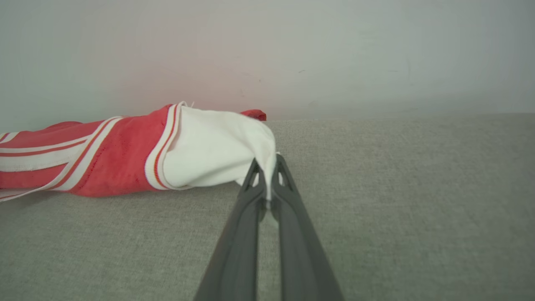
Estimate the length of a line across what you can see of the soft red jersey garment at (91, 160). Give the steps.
True size ≈ 6.8 cm
Edges: (87, 123), (95, 196)
Size in pixels = √((95 - 87)² + (196 - 123)²) = 73 px
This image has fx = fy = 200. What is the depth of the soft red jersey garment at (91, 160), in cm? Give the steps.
Distance = focal length · true size / size in pixels = 200 · 6.8 / 73 = 18.6 cm
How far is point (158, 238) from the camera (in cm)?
15.3
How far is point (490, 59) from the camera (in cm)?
28.5
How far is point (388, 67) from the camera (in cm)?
30.9
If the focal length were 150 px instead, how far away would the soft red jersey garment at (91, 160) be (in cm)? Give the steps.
Distance = focal length · true size / size in pixels = 150 · 6.8 / 73 = 14.0 cm
